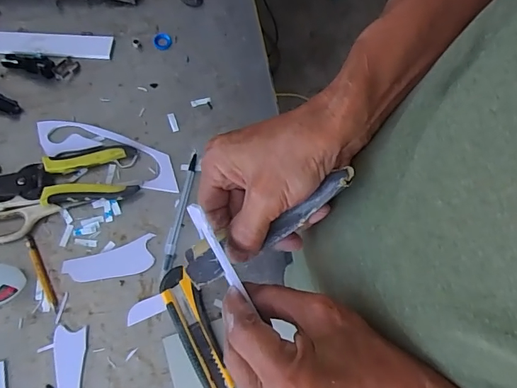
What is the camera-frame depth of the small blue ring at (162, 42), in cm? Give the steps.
Edge pixels: (153, 41), (172, 41)
Physical span across the view ≈ 2.5 cm
Apparent span = 172 - 153 = 19 px
Focal length ≈ 430 px
Distance = focal length * physical span / apparent span = 430 * 2.5 / 19 = 56.6 cm
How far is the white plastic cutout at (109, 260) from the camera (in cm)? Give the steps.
Edge pixels: (61, 267), (154, 236)
Physical span across the view ≈ 10.6 cm
Apparent span = sqrt((154 - 61)^2 + (267 - 236)^2) = 98 px
Distance = focal length * physical span / apparent span = 430 * 10.6 / 98 = 46.5 cm
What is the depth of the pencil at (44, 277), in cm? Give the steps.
Edge pixels: (27, 235), (55, 310)
Physical span across the view ≈ 8.5 cm
Apparent span = sqrt((55 - 27)^2 + (310 - 235)^2) = 80 px
Distance = focal length * physical span / apparent span = 430 * 8.5 / 80 = 45.7 cm
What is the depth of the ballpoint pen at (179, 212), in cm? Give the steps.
Edge pixels: (194, 152), (165, 272)
Physical span across the view ≈ 14.0 cm
Apparent span = sqrt((194 - 165)^2 + (272 - 152)^2) = 123 px
Distance = focal length * physical span / apparent span = 430 * 14.0 / 123 = 48.9 cm
